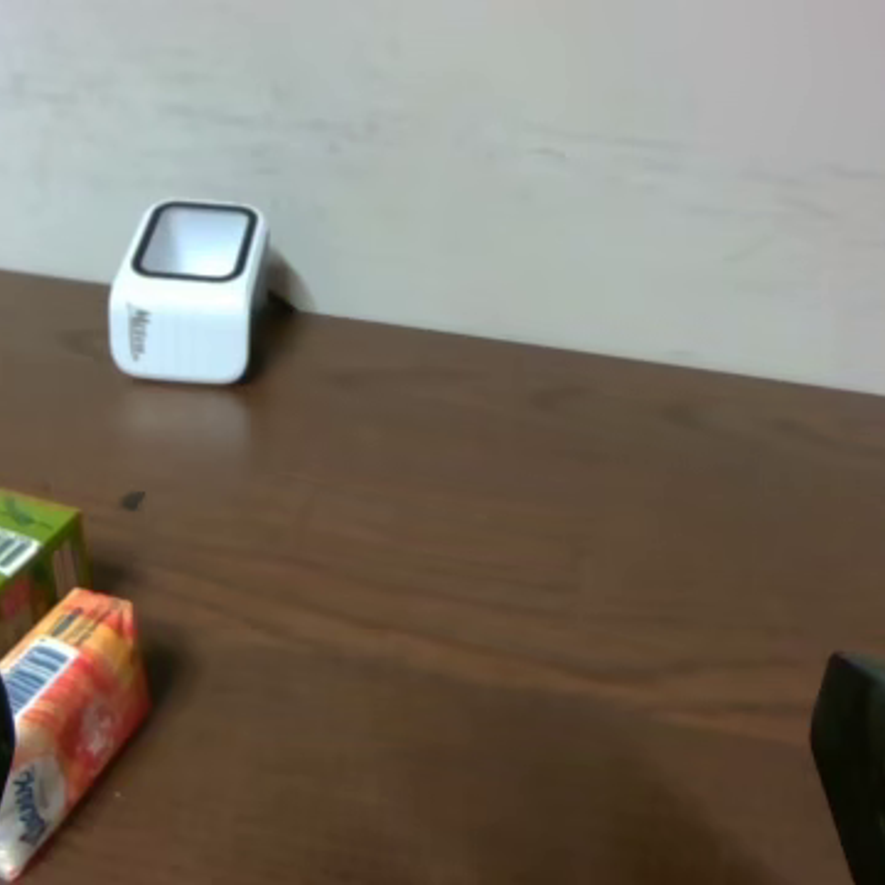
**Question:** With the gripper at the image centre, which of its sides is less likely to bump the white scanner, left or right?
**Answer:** Right

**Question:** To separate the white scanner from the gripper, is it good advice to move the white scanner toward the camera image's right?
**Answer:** No

